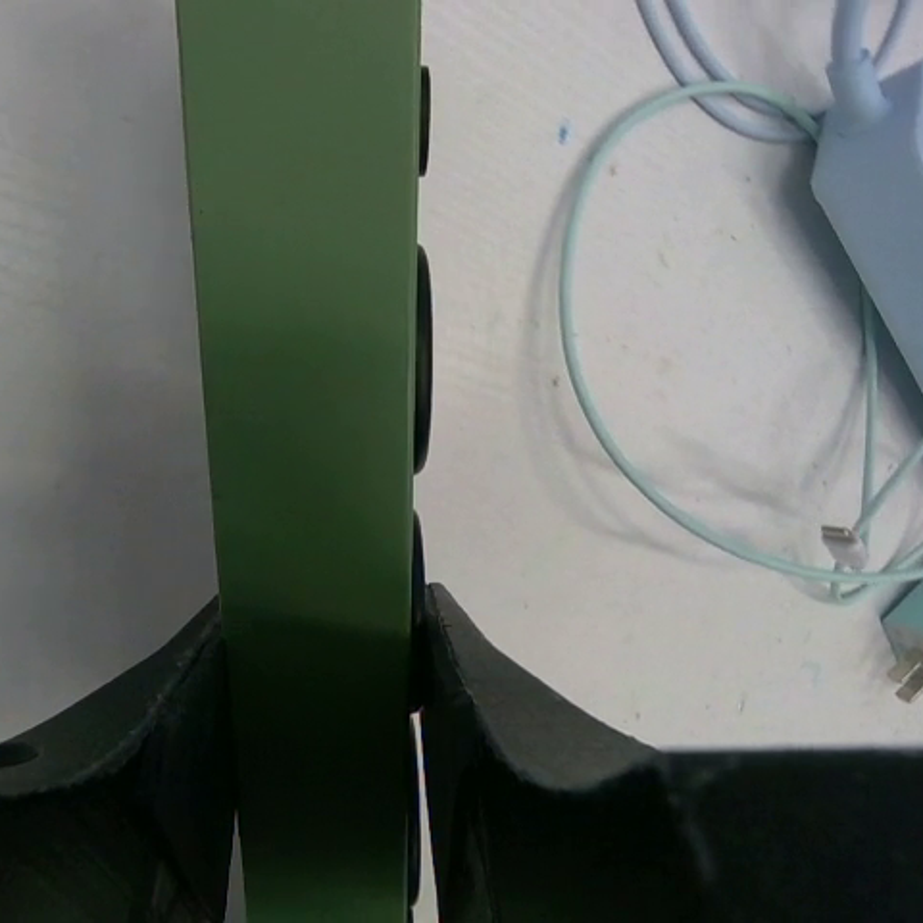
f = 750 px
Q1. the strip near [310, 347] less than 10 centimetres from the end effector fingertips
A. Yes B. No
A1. A. Yes

